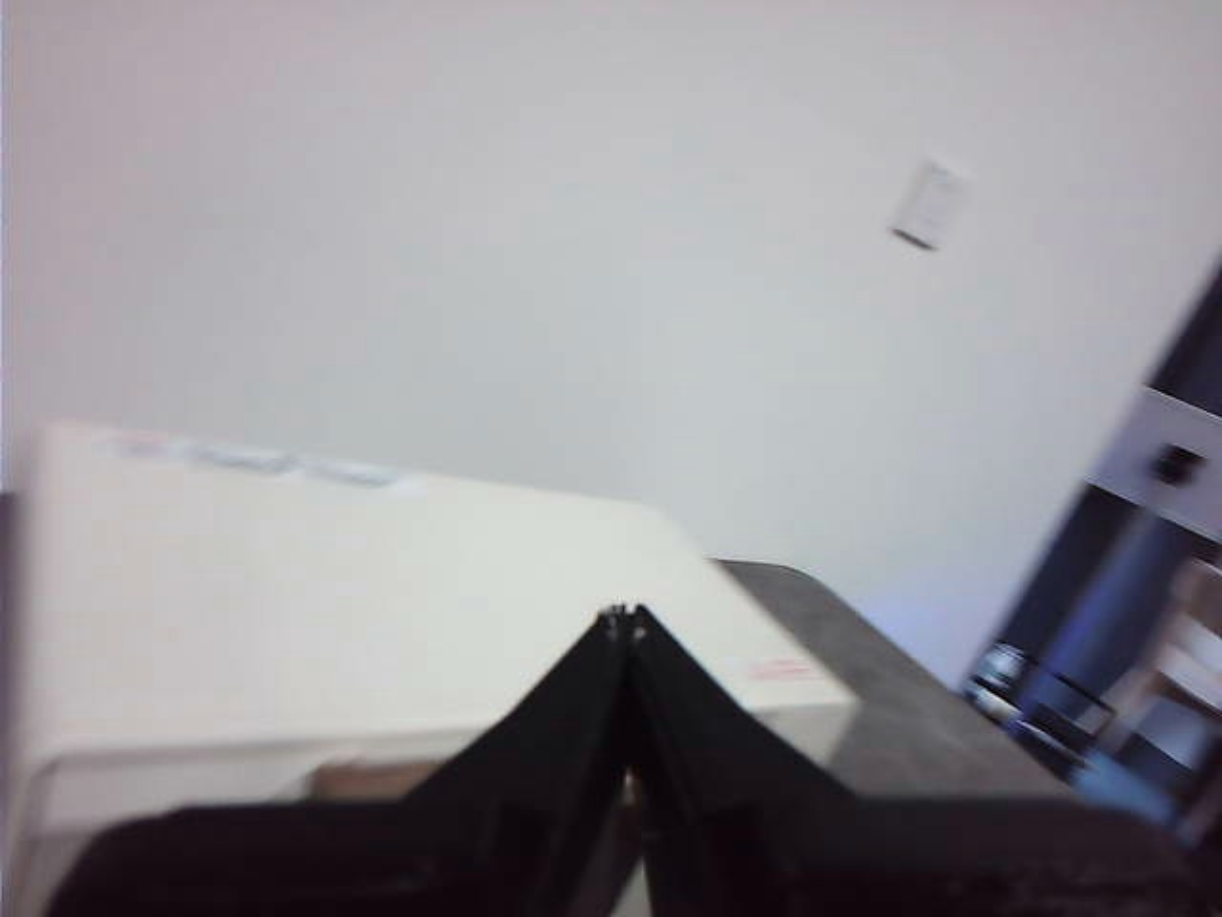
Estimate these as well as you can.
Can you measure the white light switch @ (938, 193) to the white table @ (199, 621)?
Approx. 96.6 centimeters
